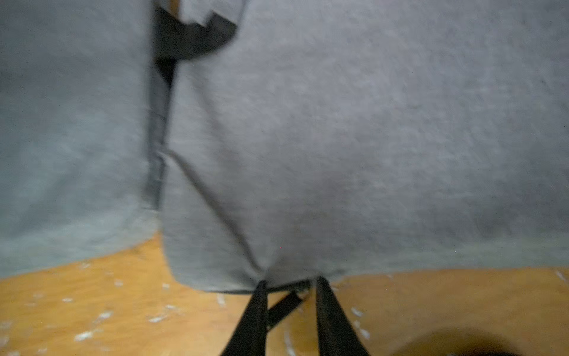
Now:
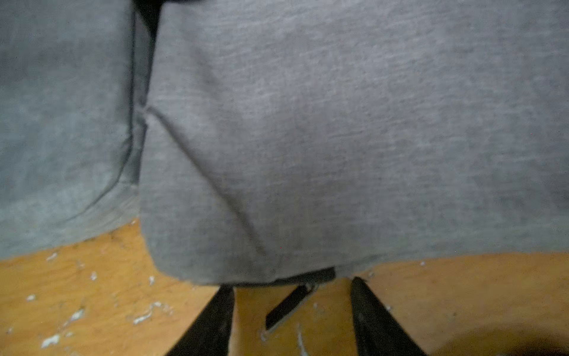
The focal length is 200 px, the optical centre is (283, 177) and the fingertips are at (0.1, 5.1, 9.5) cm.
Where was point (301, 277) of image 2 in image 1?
[284, 286]
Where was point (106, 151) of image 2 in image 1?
[132, 184]
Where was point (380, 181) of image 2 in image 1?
[344, 213]
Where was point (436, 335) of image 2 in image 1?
[399, 336]
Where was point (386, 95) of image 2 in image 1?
[353, 142]
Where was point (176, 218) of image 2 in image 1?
[189, 240]
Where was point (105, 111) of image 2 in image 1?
[131, 150]
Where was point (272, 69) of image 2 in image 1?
[266, 116]
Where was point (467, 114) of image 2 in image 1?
[415, 160]
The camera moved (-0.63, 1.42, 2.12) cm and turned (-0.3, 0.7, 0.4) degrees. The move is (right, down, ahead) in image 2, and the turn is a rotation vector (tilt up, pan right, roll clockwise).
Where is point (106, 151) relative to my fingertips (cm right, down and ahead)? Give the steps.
In image 1: (132, 184)
Lens distortion: small, but non-square pixels can throw off triangulation
Depth by eye ≈ 8.2 cm
Right of the camera = (x - centre x) · depth / focal length = (106 - 283) · 8.2 / 200 = -7.3 cm
Down from the camera = (y - centre y) · depth / focal length = (151 - 177) · 8.2 / 200 = -1.1 cm
Offset = (right, down, depth) - fingertips = (-7.3, -1.1, 8.2) - (0.1, 5.1, 9.5) = (-7.4, -6.2, -1.3) cm
Between the fingers? no
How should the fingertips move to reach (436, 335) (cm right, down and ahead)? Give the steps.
In image 1: (399, 336)
Lens distortion: small
With the camera's turn undone = (399, 336) rotated by (0.3, -0.7, -0.4) degrees = (396, 332)
Disparity in x = 396 - 436 = -40 px
Pixels from centre = 396 - 283 = 113 px
Depth = (focal length · move right - pixels from centre · move ahead) / disparity = (200 · (-0.63) - 113 · 2.12) / (-40) = (-126 - 239.56) / (-40) = -365.56 / (-40) = 9.1 cm
Right of the camera ≈ 7.0 cm
Down from the camera ≈ 6.8 cm
Offset = (right, down, depth) - fingertips = (7.0, 6.8, 9.1) - (0.1, 5.1, 9.5) = (6.9, 1.7, -0.4) cm
Between the fingers? no
